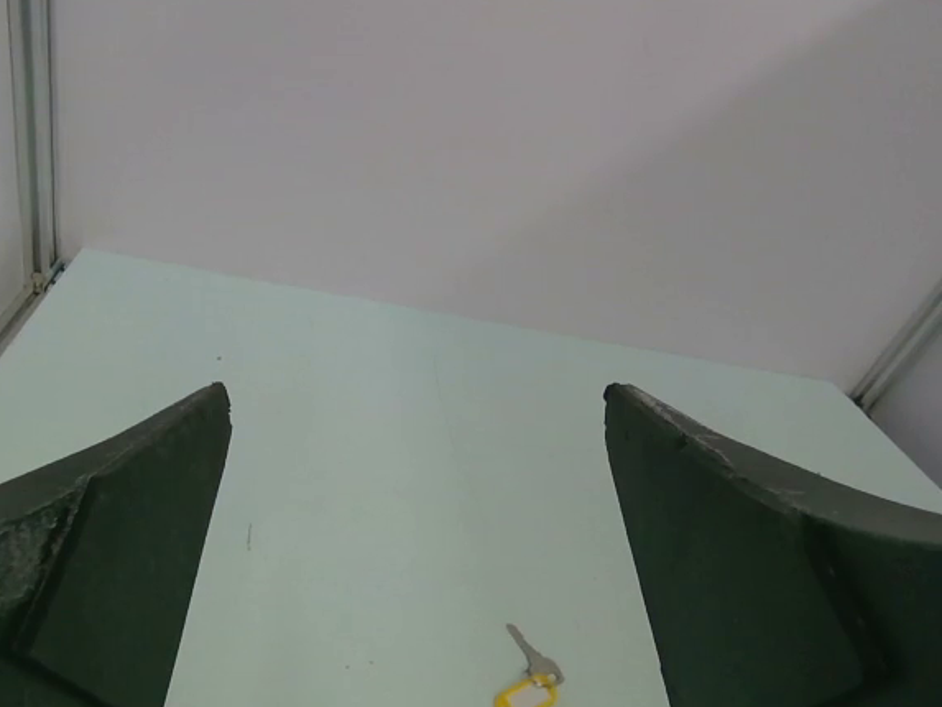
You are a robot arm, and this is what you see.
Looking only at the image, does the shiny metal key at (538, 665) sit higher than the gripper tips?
no

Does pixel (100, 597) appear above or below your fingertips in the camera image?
below

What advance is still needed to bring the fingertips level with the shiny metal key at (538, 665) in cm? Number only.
2.2

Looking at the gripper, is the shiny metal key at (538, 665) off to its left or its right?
right

